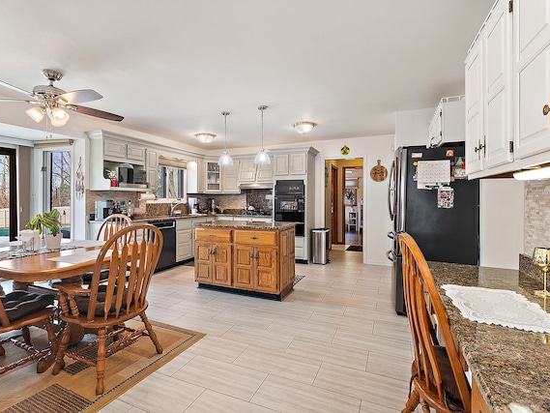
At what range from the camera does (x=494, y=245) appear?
2.83 m

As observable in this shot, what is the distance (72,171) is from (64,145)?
16.8 inches

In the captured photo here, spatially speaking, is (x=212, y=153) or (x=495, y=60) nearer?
(x=495, y=60)

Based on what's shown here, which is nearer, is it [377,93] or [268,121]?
[377,93]

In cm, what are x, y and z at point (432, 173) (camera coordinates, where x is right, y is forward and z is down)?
(154, 293, -32)

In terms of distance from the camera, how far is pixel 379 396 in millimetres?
1870

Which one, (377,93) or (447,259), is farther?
(377,93)

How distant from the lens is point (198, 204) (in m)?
6.84

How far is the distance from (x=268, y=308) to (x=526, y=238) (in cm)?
239

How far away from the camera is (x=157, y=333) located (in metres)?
2.66

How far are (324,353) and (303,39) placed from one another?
8.24 ft

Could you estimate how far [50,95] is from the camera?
2512mm

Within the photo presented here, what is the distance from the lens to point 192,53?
2.52 metres

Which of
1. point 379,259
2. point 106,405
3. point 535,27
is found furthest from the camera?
point 379,259

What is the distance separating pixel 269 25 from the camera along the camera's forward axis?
2144mm

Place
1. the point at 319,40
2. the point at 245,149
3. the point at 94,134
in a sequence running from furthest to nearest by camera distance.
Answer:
the point at 245,149, the point at 94,134, the point at 319,40

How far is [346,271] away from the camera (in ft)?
16.8

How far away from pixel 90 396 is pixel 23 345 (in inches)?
29.8

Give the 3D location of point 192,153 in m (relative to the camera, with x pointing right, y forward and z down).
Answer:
(-1.80, 6.33, -1.16)

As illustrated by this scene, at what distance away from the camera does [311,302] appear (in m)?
3.55

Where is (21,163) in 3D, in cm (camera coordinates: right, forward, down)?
(-404, 451, -68)

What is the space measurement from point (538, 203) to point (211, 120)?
3997 millimetres

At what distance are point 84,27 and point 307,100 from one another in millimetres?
2429
